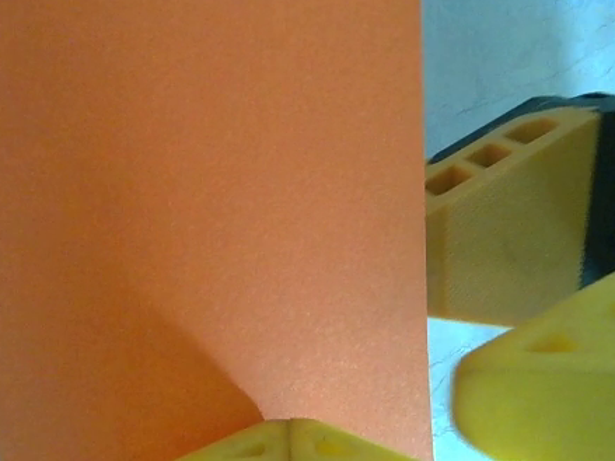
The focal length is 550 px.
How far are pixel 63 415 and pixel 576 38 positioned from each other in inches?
11.56

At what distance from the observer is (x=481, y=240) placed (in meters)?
0.13

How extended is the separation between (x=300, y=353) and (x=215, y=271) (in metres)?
0.03

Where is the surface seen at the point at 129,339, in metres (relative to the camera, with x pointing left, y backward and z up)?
(0.029, -0.089, -0.018)

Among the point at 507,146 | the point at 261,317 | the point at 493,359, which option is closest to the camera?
the point at 493,359

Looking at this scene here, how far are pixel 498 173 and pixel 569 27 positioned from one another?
19.8cm

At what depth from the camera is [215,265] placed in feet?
0.31

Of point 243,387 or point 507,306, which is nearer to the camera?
point 243,387

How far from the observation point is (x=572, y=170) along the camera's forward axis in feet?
0.42

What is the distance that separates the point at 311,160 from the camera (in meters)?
0.10

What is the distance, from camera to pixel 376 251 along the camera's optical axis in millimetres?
113

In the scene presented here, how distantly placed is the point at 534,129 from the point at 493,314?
4.6cm

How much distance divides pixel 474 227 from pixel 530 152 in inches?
0.82

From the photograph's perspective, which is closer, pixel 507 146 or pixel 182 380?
pixel 182 380

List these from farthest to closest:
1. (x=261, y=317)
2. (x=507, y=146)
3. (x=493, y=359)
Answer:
(x=507, y=146) > (x=261, y=317) > (x=493, y=359)

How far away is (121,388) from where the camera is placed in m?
0.09

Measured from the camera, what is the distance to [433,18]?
0.633ft

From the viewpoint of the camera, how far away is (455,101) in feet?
0.69

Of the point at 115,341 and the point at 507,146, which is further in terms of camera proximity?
the point at 507,146

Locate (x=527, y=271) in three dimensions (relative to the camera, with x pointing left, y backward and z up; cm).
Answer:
(-5.3, -13.4, -1.0)

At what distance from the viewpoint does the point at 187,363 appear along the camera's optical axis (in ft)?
0.31

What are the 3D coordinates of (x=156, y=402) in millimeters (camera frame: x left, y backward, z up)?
(26, -94, -30)

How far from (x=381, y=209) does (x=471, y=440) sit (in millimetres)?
48
